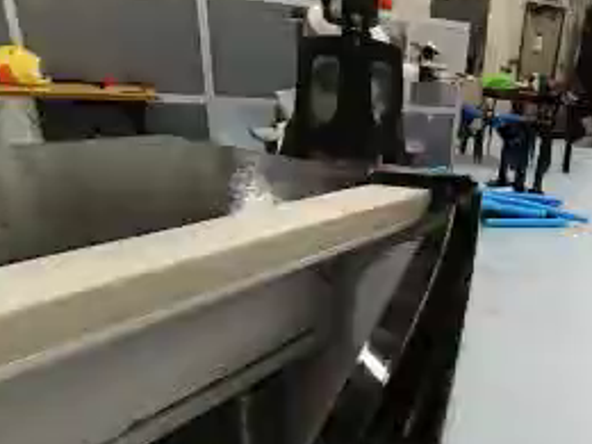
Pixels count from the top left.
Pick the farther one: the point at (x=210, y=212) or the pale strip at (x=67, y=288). The point at (x=210, y=212) is further.
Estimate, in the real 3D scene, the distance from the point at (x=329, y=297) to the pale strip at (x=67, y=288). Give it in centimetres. The distance is about 33.5 centimetres.
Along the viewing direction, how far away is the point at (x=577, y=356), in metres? It's 1.758 metres away.
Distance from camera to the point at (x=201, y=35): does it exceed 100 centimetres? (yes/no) Yes
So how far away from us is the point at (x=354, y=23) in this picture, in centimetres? 189.6 centimetres from the camera.
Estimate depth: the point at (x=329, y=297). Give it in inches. It's roughly 22.1 inches from the lens.
